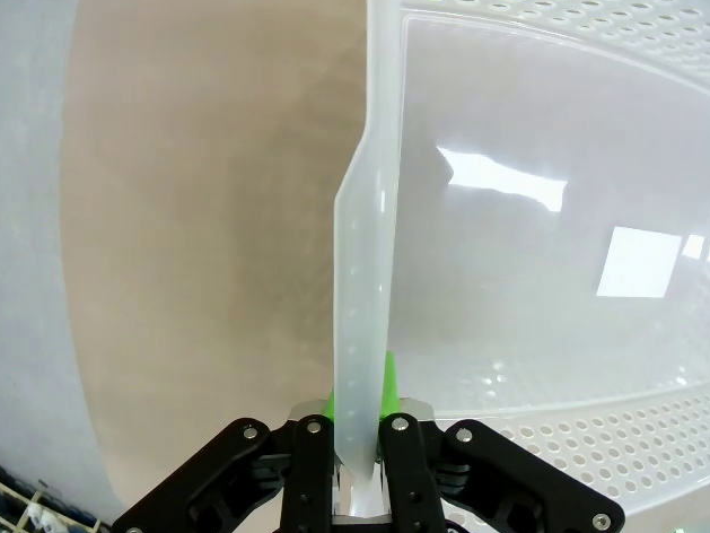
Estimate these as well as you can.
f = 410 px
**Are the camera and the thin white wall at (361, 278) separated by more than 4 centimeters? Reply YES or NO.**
YES

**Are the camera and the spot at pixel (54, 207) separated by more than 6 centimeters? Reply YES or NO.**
YES

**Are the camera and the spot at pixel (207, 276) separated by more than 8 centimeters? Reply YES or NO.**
YES

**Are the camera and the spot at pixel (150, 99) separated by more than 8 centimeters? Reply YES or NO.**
YES

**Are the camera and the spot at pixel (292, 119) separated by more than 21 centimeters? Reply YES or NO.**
NO

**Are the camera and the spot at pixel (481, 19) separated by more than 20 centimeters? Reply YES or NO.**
NO

